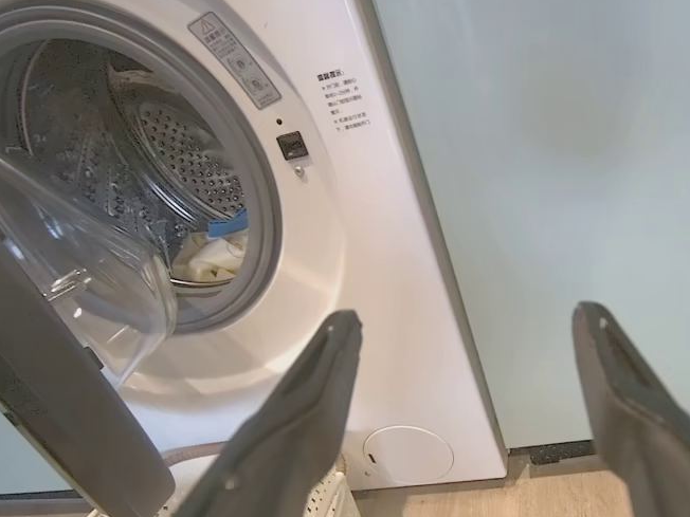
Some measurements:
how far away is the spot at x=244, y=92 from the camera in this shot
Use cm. I'd estimate 45.5 cm.
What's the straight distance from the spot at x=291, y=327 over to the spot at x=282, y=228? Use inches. It comes to 4.7 in.
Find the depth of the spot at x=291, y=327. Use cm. Maybe 58.3 cm.
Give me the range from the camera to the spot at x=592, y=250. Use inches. I'd estimate 16.8 in.
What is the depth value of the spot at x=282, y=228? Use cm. Estimated at 52.4 cm.
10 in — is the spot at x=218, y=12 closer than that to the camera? No
